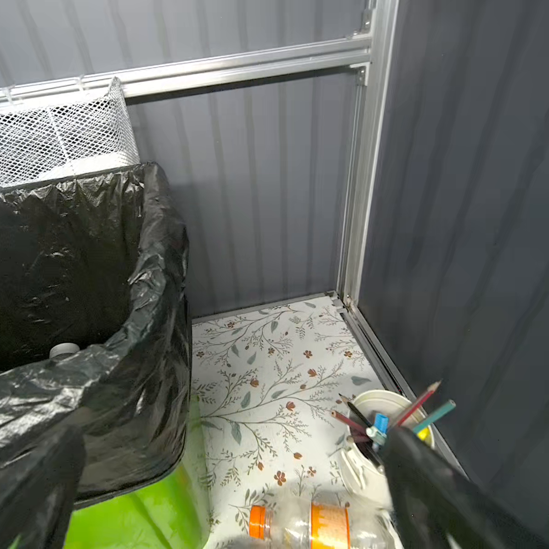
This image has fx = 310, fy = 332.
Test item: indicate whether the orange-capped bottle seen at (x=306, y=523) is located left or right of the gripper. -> Right
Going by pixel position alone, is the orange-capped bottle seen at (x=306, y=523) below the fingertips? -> Yes
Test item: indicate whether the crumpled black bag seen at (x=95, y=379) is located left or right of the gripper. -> Left
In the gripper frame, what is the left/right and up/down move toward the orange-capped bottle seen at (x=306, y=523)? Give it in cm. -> Right 8.3 cm / down 31.4 cm
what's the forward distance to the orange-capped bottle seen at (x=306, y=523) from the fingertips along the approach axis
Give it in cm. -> 12.7 cm
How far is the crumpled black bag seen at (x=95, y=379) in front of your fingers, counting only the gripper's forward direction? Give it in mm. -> 42 mm
